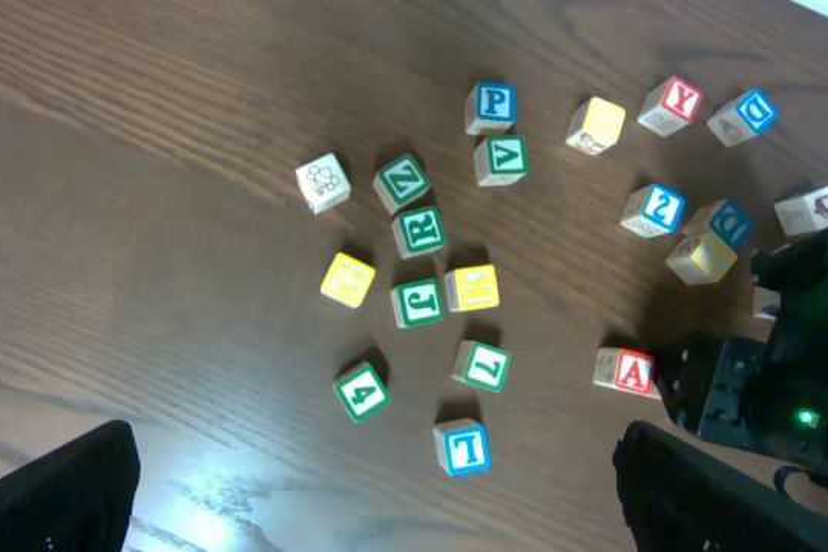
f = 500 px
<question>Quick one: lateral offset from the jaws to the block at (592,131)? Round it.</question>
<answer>7in to the right</answer>
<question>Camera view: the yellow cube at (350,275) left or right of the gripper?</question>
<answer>left</answer>
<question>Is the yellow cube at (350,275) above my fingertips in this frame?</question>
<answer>yes</answer>
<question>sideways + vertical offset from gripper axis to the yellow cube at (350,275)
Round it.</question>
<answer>1in to the left, 3in down</answer>
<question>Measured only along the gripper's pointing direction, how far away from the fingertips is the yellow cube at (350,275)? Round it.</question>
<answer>10in</answer>
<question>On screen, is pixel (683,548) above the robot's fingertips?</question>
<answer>no</answer>
